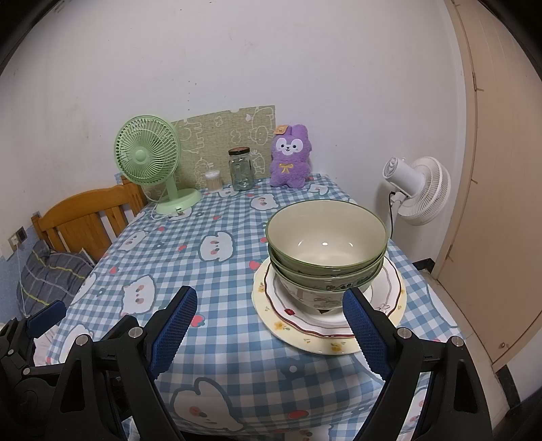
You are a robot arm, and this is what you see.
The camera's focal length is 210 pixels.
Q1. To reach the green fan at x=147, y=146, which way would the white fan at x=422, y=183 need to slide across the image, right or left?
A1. left

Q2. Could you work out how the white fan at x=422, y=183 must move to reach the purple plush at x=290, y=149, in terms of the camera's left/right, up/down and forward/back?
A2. 500 mm to the left / 83 mm up / 27 mm forward

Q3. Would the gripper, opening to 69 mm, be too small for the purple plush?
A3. yes

